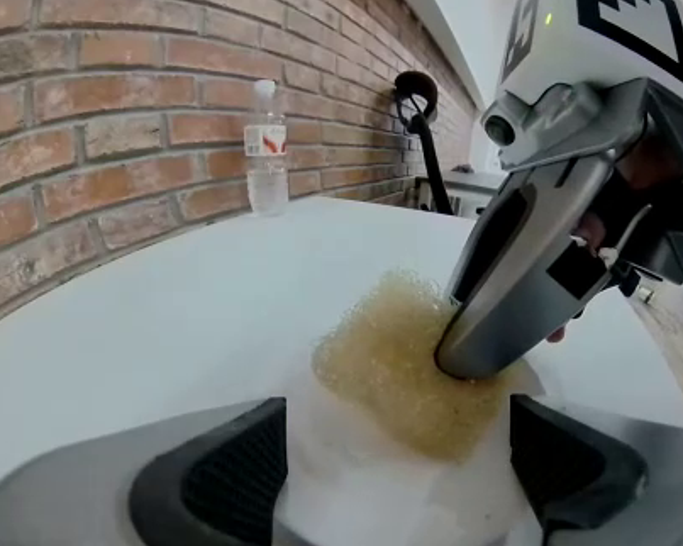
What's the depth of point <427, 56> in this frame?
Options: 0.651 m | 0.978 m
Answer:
0.978 m
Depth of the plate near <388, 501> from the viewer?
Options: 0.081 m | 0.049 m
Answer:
0.081 m
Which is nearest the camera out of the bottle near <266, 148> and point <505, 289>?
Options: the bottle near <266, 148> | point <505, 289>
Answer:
point <505, 289>
